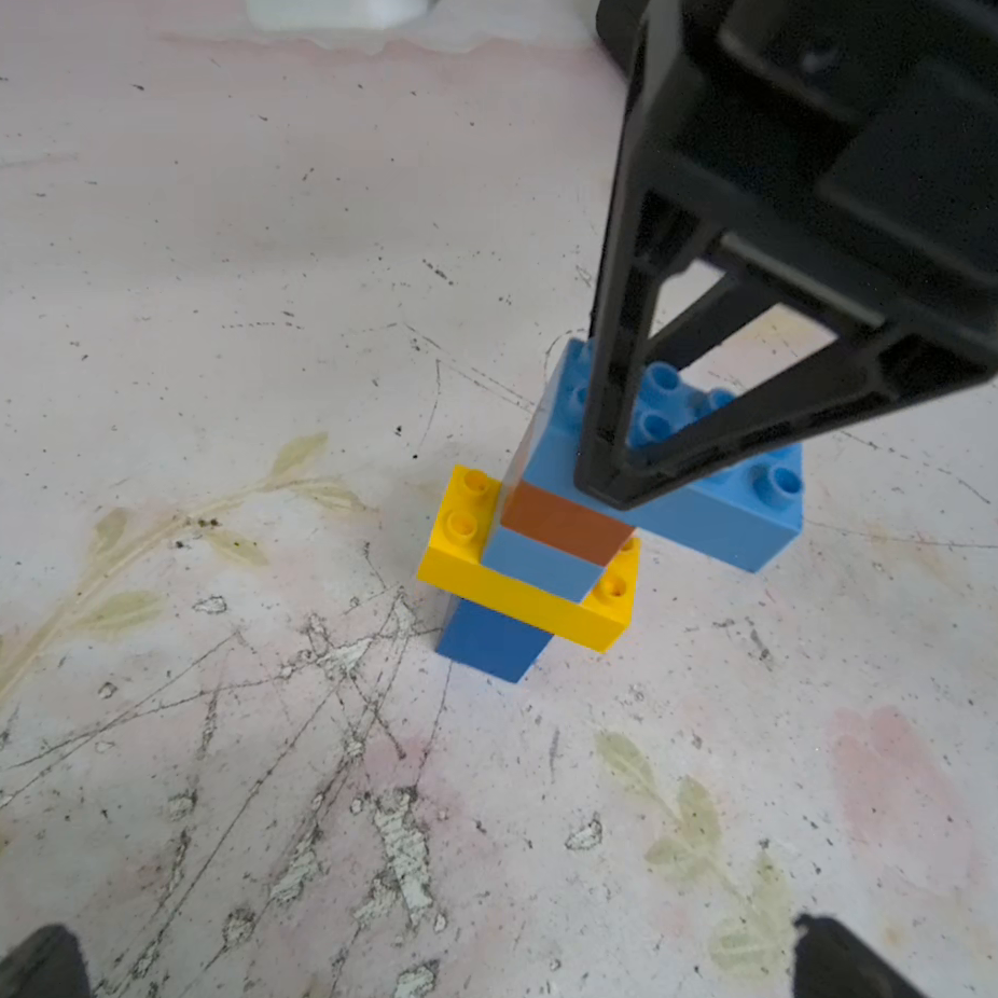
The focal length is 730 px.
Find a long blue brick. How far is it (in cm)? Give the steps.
Location: (485, 641)
Edge pixels: (446, 625), (536, 659)
Span in pixels = √((536 - 446)² + (659 - 625)²) = 96 px
Physical span ≈ 3.2 cm
Distance from the camera = focal length · physical span / span in pixels = 730 · 3.2 / 96 = 24.3 cm
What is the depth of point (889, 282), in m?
0.104
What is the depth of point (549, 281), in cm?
37.0
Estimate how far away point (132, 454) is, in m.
0.271
